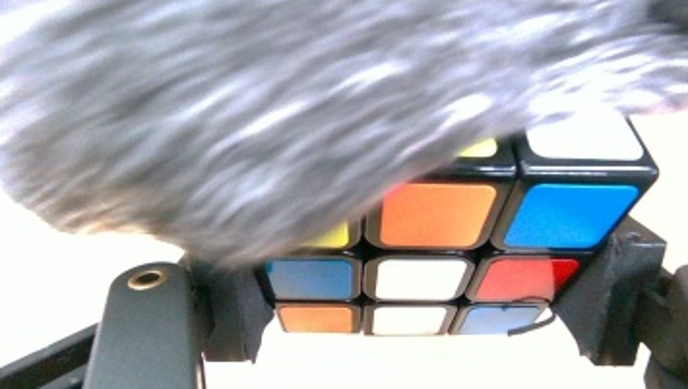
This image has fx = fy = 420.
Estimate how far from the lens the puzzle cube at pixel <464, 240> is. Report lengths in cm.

7.6cm.

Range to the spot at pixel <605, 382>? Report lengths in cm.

13.4cm.

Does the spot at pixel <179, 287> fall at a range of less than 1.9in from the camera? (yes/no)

no

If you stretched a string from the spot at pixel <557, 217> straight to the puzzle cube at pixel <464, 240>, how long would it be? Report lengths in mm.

Roughly 16mm.

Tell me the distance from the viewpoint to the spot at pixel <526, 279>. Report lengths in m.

Depth: 0.084m.

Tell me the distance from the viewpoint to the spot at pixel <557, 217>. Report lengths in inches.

The camera is 2.8in from the spot at pixel <557, 217>.

